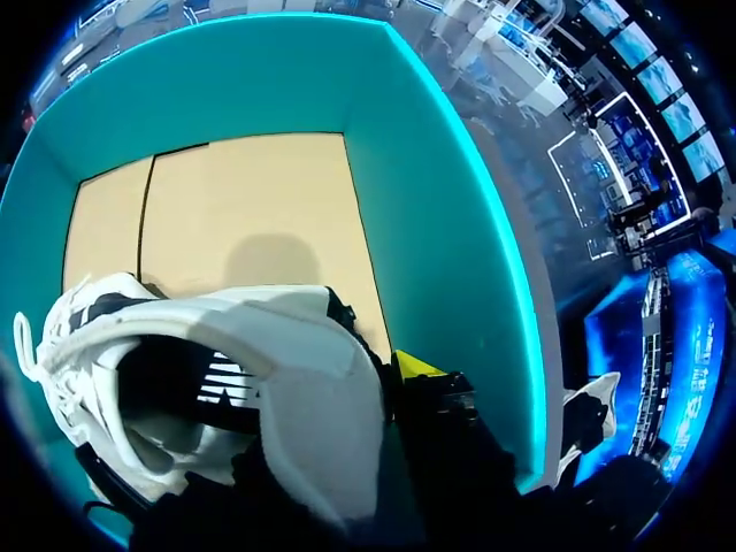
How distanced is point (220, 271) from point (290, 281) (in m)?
0.06

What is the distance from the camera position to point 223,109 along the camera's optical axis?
153mm

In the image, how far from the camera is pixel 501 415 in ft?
0.27

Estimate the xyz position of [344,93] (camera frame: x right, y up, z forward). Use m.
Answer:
(-0.026, 0.155, 0.181)

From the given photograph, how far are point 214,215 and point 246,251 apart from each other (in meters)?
0.05

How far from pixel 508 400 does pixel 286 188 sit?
0.22 meters

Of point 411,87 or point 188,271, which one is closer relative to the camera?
point 411,87

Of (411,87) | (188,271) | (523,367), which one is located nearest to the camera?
(523,367)

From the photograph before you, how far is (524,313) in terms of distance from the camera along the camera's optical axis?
7.6 centimetres

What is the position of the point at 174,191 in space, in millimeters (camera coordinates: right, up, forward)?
(-185, 69, 163)

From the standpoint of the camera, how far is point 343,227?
0.683 feet

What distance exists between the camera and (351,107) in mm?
196

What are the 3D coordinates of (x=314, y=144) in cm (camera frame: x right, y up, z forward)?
(-5.9, 12.2, 22.0)

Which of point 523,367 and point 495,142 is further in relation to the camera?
point 495,142

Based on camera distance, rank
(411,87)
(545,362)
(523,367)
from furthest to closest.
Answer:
(545,362) > (411,87) > (523,367)

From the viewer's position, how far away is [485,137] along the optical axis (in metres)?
0.34

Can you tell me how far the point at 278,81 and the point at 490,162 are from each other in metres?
0.31

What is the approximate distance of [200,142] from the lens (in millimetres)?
176

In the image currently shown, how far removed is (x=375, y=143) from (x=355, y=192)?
0.06 m

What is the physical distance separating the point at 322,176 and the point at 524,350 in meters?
0.21

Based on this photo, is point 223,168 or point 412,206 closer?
point 412,206

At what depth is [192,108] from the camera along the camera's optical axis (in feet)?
0.44

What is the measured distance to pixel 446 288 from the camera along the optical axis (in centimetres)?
11.6
